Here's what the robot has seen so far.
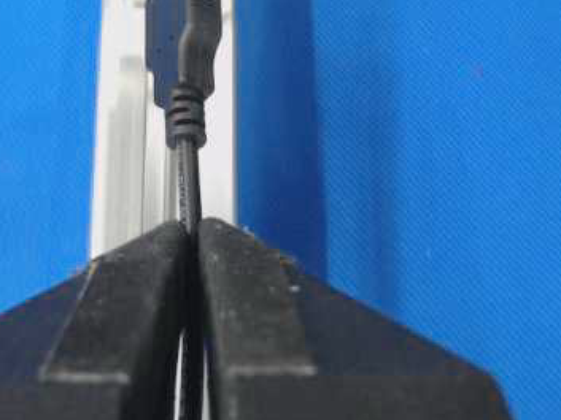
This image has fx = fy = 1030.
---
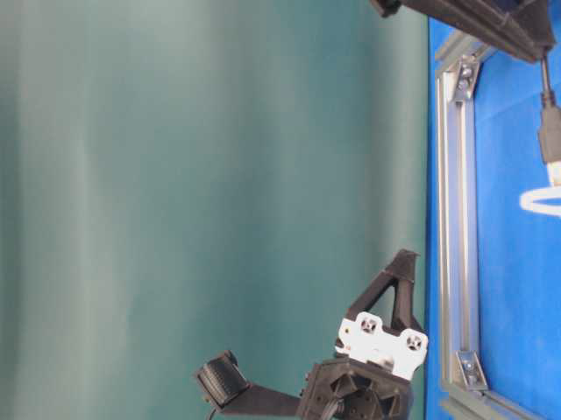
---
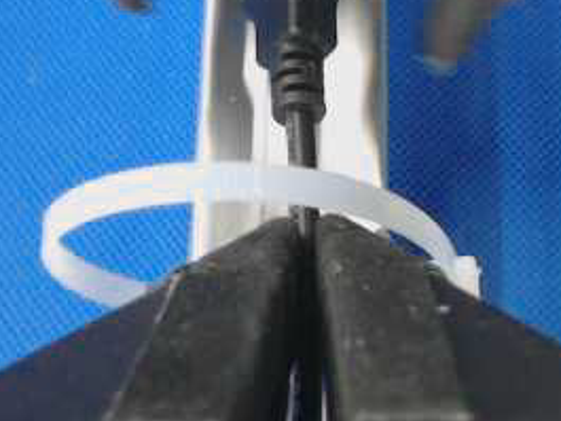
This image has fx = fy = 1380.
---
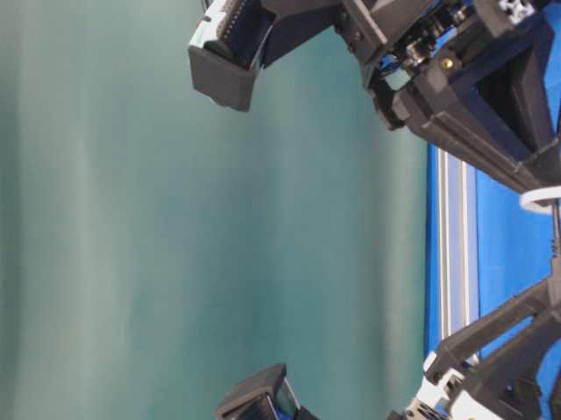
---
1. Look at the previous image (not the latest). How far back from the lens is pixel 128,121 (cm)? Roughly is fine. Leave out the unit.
25
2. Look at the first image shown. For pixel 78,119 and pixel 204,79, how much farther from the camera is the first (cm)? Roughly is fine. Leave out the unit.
8
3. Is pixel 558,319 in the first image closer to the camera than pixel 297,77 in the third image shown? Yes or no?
no
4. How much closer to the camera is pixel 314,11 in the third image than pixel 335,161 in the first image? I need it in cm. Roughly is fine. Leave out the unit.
7
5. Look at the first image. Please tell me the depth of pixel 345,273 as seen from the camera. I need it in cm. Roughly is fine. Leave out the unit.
24
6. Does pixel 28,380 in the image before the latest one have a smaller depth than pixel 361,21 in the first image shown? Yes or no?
yes
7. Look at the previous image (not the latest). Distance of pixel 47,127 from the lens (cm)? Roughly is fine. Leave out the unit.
25
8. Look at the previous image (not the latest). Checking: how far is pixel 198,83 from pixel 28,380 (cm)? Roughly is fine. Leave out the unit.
16
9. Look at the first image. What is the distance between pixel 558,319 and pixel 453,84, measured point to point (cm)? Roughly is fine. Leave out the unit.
6
